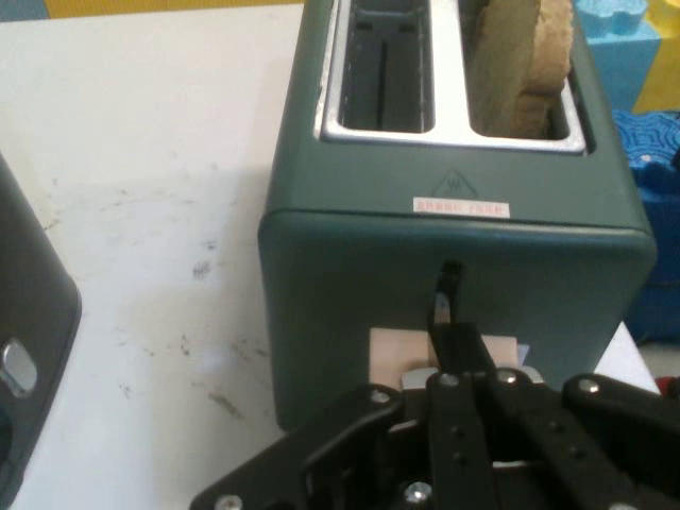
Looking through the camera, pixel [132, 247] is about 401 mm away.
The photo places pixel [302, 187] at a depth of 209 mm.
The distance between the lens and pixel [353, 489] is 130 mm.
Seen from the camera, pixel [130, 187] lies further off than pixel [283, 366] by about 174 mm.
